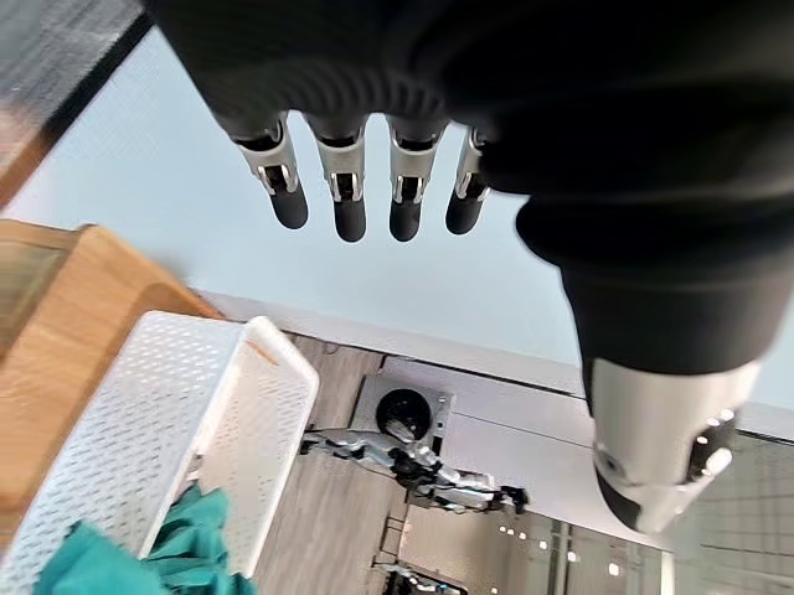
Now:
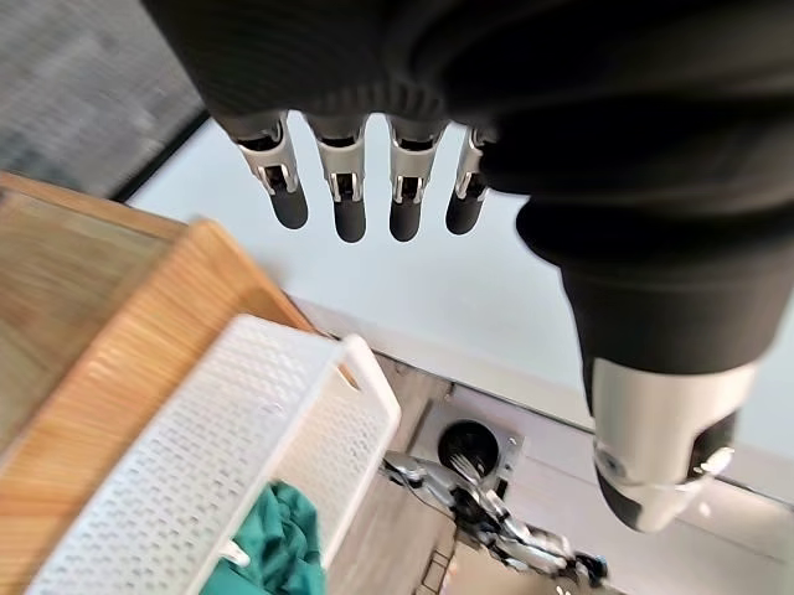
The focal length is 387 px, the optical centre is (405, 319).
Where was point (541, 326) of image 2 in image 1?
[418, 289]
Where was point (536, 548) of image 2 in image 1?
[468, 489]
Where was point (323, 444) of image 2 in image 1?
[250, 420]
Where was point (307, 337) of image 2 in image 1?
[214, 324]
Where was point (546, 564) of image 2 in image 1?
[479, 502]
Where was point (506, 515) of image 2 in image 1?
[439, 465]
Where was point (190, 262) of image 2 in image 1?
[85, 267]
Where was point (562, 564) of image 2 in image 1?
[491, 498]
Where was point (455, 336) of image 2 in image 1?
[351, 307]
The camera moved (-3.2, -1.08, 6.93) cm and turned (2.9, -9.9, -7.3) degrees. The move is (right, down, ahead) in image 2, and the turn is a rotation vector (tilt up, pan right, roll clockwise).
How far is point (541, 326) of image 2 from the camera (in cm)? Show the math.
Same point in image 1: (418, 289)
Lens distortion: small
Corrected for the turn = (418, 289) rotated by (-2.9, 9.9, 7.3) degrees = (488, 314)
Disparity in x = 488 − 541 = -53 px
Pixels from centre = 488 − 405 = 83 px
Depth = (focal length × move right − pixels from centre × move ahead) / disparity = (387 × (-3.2) − 83 × 6.93) / (-53) = (-1238.4 − 575.19) / (-53) = -1813.59 / (-53) = 34.2 cm
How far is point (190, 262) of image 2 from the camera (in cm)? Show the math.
Same point in image 1: (85, 267)
Lens distortion: small
Corrected for the turn = (85, 267) rotated by (-2.9, 9.9, 7.3) degrees = (193, 260)
Disparity in x = 193 − 190 = 3 px, too small to triangulate
Depth ≈ 33.5 cm
